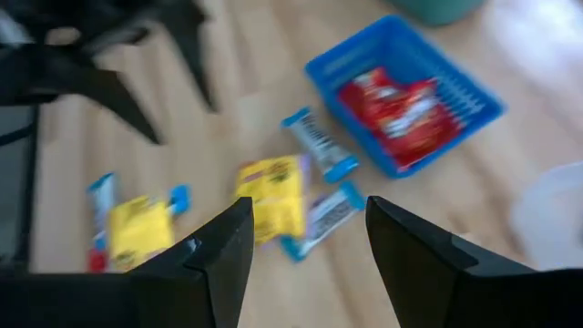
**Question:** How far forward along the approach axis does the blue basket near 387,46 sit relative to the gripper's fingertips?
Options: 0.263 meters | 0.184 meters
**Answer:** 0.263 meters

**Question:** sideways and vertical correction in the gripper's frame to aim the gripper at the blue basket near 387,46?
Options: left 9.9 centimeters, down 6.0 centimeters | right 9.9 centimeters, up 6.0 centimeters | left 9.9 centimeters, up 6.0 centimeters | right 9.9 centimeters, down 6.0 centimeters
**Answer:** right 9.9 centimeters, up 6.0 centimeters

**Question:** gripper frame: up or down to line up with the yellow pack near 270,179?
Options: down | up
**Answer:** down

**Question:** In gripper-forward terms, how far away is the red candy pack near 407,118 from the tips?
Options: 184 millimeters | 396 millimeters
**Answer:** 184 millimeters

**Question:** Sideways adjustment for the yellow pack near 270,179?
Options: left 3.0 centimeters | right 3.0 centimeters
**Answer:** left 3.0 centimeters

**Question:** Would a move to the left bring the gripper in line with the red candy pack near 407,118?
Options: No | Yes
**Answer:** No

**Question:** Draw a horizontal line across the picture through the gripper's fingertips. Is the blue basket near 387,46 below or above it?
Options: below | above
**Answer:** above

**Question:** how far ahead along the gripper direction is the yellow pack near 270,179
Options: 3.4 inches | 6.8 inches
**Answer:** 6.8 inches

